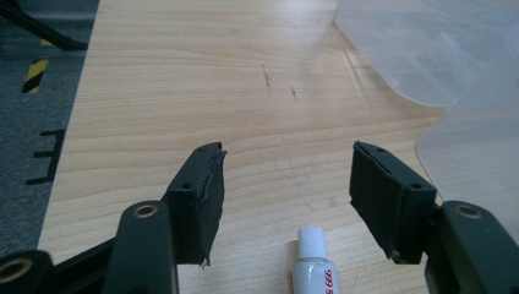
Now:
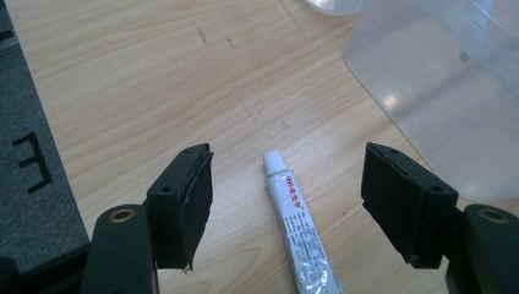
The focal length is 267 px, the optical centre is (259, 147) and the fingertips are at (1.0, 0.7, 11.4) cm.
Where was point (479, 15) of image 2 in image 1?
out of view
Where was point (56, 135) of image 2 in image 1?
[74, 120]
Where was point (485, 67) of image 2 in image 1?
out of view
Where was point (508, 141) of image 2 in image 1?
out of view
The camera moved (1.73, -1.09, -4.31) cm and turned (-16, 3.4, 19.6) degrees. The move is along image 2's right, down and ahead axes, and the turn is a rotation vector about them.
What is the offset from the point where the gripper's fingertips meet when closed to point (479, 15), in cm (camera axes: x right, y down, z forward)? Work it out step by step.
Match in image 1: out of view, so can't triangulate
Depth by eye: about 13.3 cm
Right of the camera = (x - centre x) * depth / focal length = (479 - 259) * 13.3 / 267 = 11.0 cm
Down from the camera = (y - centre y) * depth / focal length = (15 - 147) * 13.3 / 267 = -6.6 cm
Offset = (right, down, depth) - fingertips = (11.0, -6.6, 13.3) - (1.0, 0.7, 11.4) = (10.0, -7.3, 1.9) cm
Between the fingers? no
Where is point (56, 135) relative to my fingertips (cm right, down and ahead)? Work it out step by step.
Match in image 1: (74, 120)
Lens distortion: small
Without the rotation = (74, 120) rotated by (16, -3.4, -19.6) degrees = (31, 113)
Parallax in x = 31 - 56 = -25 px
Pixels from centre = 31 - 259 = -228 px
Depth = (focal length * move right - pixels from centre * move ahead) / parallax = (267 * 1.73 - (-228) * (-4.31)) / (-25) = (461.91 - 982.68) / (-25) = -520.77 / (-25) = 20.8 cm
Right of the camera: about -16.0 cm
Down from the camera: about -0.9 cm
Offset = (right, down, depth) - fingertips = (-16.0, -0.9, 20.8) - (1.0, 0.7, 11.4) = (-17.0, -1.6, 9.4) cm
Between the fingers? no
